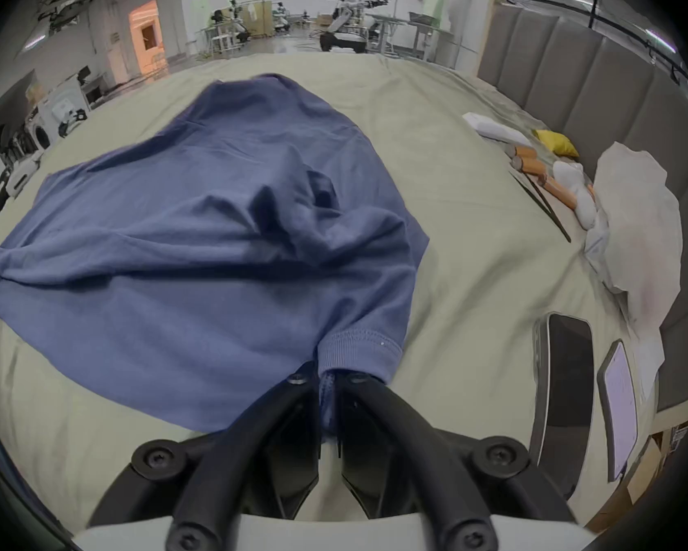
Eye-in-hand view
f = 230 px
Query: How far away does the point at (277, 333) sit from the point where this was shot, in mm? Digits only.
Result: 122
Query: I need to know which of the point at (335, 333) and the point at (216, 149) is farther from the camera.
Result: point at (216, 149)
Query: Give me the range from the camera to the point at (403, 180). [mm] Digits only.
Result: 193
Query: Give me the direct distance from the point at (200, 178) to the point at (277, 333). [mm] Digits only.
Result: 161
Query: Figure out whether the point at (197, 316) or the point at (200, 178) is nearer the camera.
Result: point at (197, 316)
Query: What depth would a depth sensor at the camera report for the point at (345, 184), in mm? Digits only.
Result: 172
